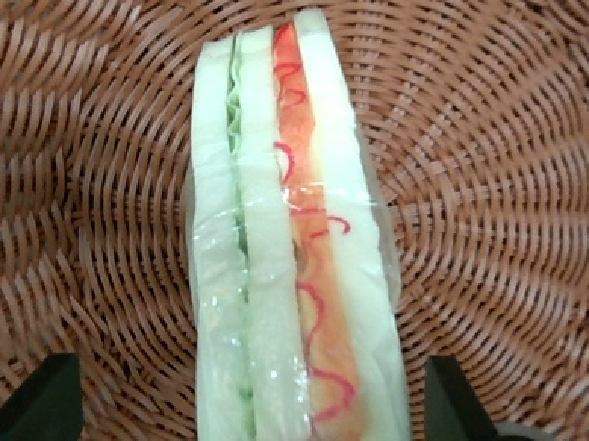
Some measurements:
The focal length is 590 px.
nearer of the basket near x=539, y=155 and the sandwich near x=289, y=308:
sandwich
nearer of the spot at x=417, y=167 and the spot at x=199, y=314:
spot at x=199, y=314
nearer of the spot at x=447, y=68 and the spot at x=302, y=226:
spot at x=302, y=226
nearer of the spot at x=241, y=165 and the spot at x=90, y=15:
spot at x=241, y=165
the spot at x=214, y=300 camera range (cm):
15.0
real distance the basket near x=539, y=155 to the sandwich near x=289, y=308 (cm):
13.8
